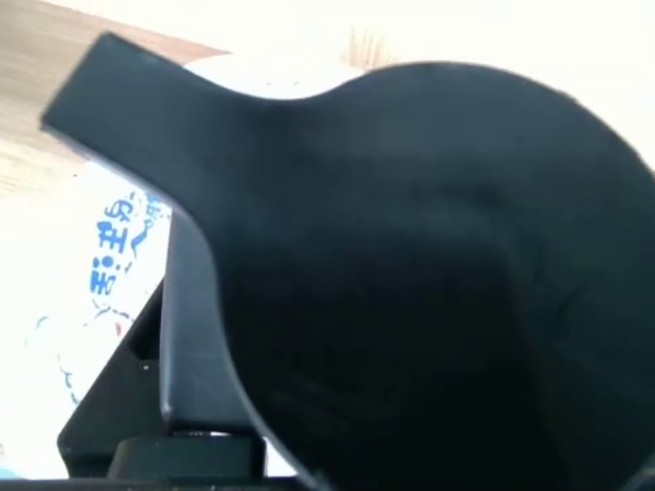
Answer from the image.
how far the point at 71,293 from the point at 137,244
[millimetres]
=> 65 mm
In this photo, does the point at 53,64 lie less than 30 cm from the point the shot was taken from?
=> No.
